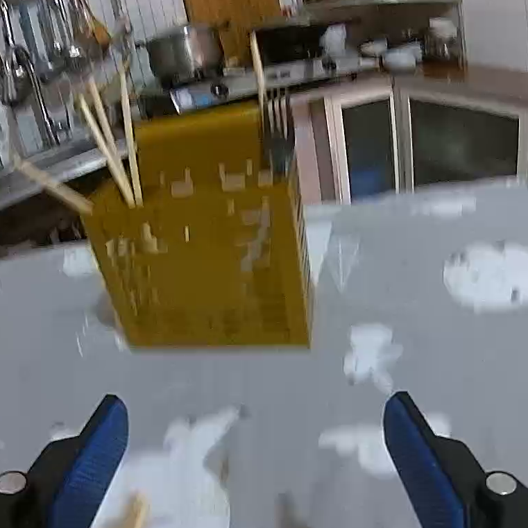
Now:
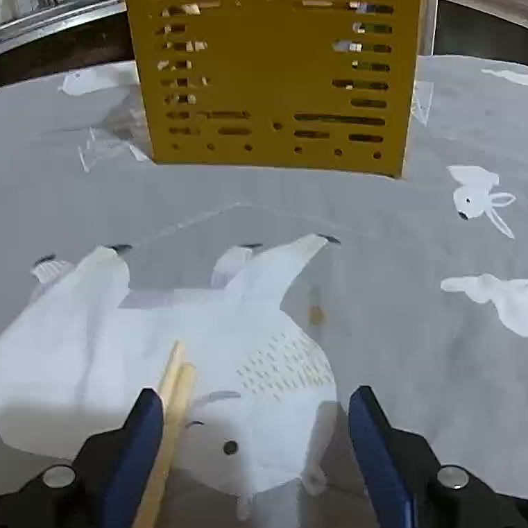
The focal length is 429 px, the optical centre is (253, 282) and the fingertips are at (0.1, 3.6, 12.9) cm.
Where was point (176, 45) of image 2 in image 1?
[130, 269]
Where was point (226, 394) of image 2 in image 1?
[165, 521]
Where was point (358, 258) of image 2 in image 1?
[262, 426]
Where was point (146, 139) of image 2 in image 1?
[122, 331]
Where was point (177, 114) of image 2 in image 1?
[139, 313]
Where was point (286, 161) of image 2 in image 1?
[223, 343]
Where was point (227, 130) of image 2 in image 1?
[175, 328]
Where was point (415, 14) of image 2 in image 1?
[289, 228]
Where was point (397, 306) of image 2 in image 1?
[282, 460]
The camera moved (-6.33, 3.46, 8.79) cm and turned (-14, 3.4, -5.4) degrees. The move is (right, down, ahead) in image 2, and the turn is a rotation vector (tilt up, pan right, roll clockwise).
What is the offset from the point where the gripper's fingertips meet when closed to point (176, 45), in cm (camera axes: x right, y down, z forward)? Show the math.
Match in image 1: (130, 269)
Lens distortion: too large to triangulate
Estimated depth: about 19.8 cm
Right of the camera: about -4.1 cm
Down from the camera: about -12.5 cm
From the fingertips = (right, down, depth) - fingertips = (-4.1, -12.5, 19.8) - (0.1, 3.6, 12.9) = (-4.2, -16.1, 6.9) cm
If I closed now, would that point be between the fingertips? no
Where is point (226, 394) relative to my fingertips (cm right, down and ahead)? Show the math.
Match in image 1: (165, 521)
Lens distortion: too large to triangulate
Estimated depth: about 14.5 cm
Right of the camera = (x - centre x) * depth / focal length = (226 - 253) * 14.5 / 429 = -0.9 cm
Down from the camera = (y - centre y) * depth / focal length = (394 - 282) * 14.5 / 429 = 3.8 cm
From the fingertips = (right, down, depth) - fingertips = (-0.9, 3.8, 14.5) - (0.1, 3.6, 12.9) = (-1.0, 0.2, 1.6) cm
If I closed now, would that point be between the fingertips? maybe
